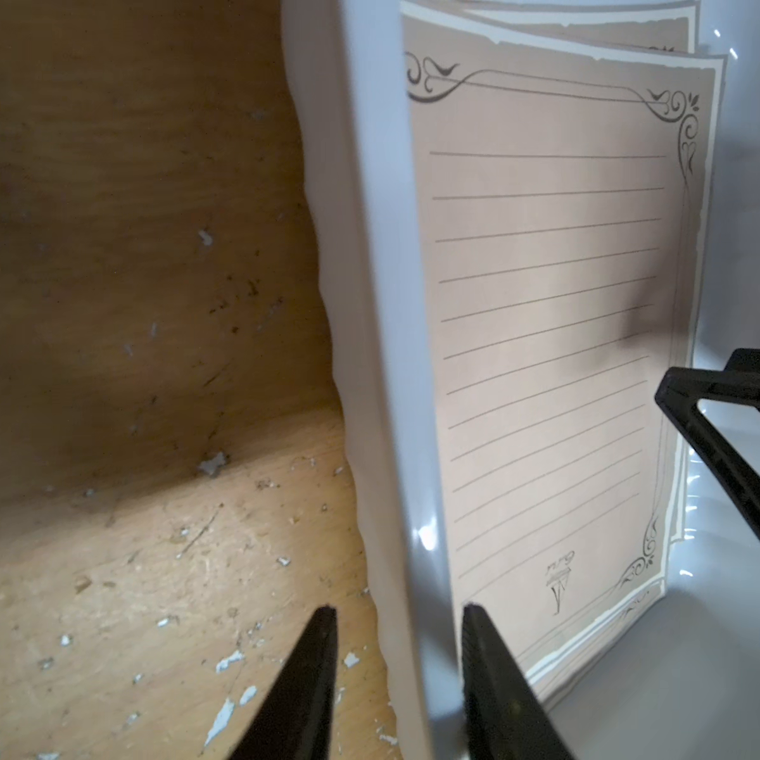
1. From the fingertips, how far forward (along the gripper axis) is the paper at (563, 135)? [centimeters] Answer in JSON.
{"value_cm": 10.2}
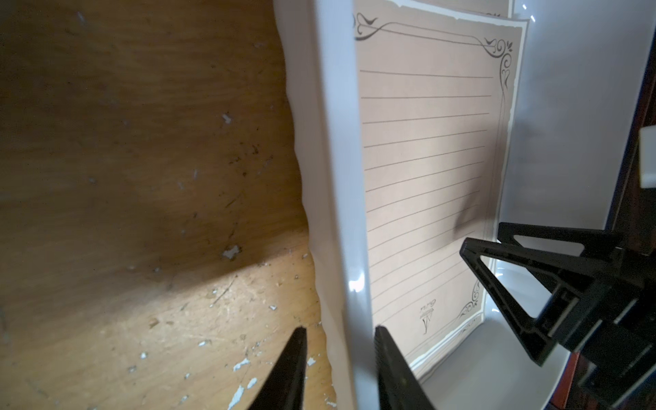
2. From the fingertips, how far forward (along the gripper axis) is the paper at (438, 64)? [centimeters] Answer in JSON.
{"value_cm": 9.6}
